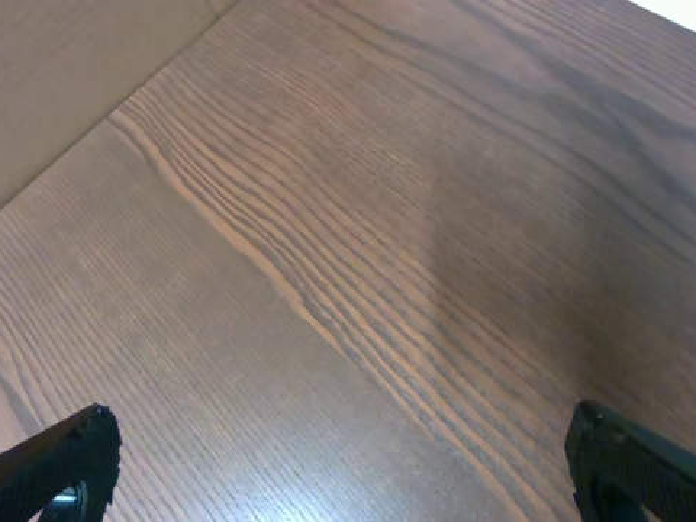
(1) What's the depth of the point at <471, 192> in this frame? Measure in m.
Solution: I'd say 0.335 meters.
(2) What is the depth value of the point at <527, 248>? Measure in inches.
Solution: It's roughly 12.4 inches from the lens.
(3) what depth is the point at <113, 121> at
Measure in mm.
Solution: I'd estimate 404 millimeters.
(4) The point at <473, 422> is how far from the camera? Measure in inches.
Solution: Depth: 11.2 inches.
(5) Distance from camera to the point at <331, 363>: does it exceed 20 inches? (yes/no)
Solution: no
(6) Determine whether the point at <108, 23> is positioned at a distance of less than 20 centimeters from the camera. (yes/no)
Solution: no
